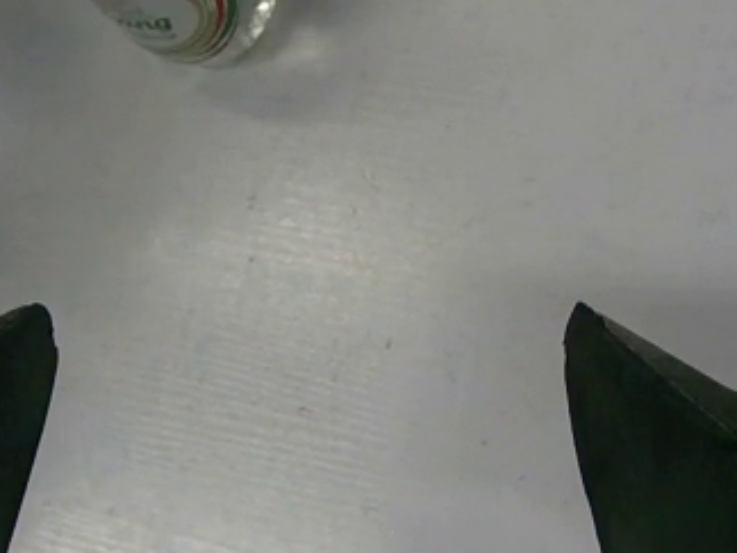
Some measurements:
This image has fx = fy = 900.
1. Find which of the spot at pixel (71, 246) and the spot at pixel (185, 17) lies farther from the camera.
The spot at pixel (71, 246).
2. Distance of the spot at pixel (230, 479) from the lens, in centimeters?
Approximately 31.5cm.
3. What's the z-distance of the spot at pixel (287, 306) from the camera, in centimeters?
Approximately 32.3cm.
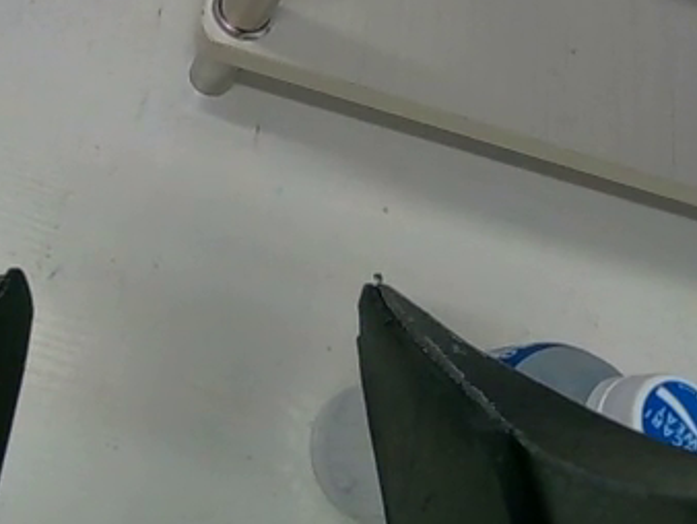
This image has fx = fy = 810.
4. Find which of the spot at pixel (225, 83) and the spot at pixel (419, 463) lies farther from the camera.
The spot at pixel (225, 83).
5. Distance of the spot at pixel (38, 176) from the lens, in centimeters?
Approximately 38.5cm.
6. What's the z-distance of the spot at pixel (634, 316) from the camera, in centimeters?
Approximately 50.9cm.
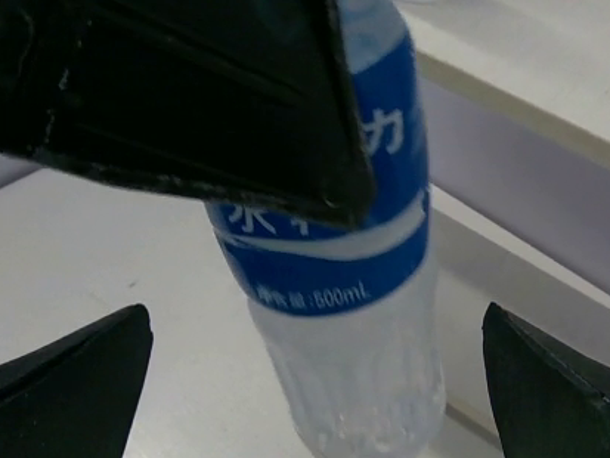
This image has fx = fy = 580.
7. Find which of the spot at pixel (325, 234) and the spot at pixel (446, 164) lies farther from the camera.
The spot at pixel (446, 164).
8. Distance of the spot at pixel (569, 442) from the lens, in centimeters?
Approximately 8.9cm.
9. What's the z-distance of the spot at pixel (383, 172) from the camera, in centimeters?
Approximately 13.4cm.
